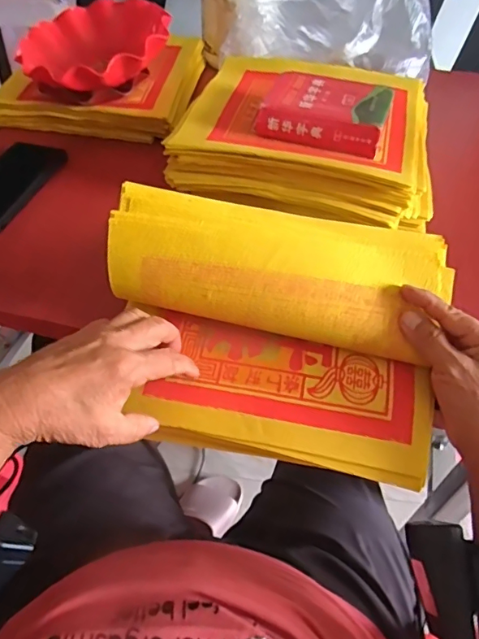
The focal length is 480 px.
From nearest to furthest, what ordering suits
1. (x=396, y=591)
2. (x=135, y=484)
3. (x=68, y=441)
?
1. (x=68, y=441)
2. (x=396, y=591)
3. (x=135, y=484)

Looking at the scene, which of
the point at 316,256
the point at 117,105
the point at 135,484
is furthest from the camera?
the point at 117,105

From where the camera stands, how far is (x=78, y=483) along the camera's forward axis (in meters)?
0.48

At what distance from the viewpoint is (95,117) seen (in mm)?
638

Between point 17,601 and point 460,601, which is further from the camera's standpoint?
point 17,601

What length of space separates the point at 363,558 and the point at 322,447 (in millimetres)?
149

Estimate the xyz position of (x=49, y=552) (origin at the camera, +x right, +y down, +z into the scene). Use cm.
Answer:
(-16.3, 19.9, 41.5)

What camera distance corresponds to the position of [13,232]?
1.721 feet

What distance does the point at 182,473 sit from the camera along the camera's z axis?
36.77 inches

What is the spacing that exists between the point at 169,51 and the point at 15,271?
1.545 ft

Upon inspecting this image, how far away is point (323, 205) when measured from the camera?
0.52 m

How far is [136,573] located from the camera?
0.35m

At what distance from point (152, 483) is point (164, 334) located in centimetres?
22.7

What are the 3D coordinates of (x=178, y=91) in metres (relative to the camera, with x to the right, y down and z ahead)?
(-0.086, -0.318, 0.677)

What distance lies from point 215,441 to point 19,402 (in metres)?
0.14

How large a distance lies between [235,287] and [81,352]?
0.12 metres

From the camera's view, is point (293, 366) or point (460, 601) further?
point (293, 366)

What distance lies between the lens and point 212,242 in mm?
367

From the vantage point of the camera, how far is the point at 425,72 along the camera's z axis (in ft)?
2.20

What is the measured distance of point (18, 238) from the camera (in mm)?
521

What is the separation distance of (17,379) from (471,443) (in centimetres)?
30.6

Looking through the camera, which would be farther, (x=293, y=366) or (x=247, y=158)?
(x=247, y=158)

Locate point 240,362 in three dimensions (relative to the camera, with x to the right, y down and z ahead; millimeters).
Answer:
(1, 35, 393)
